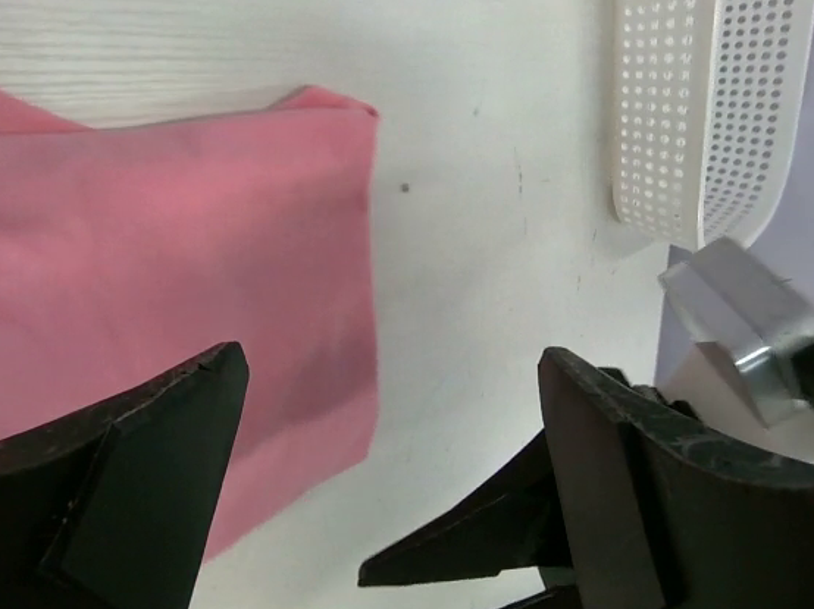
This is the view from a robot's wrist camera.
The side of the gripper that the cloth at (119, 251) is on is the left.
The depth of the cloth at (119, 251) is 23 centimeters.
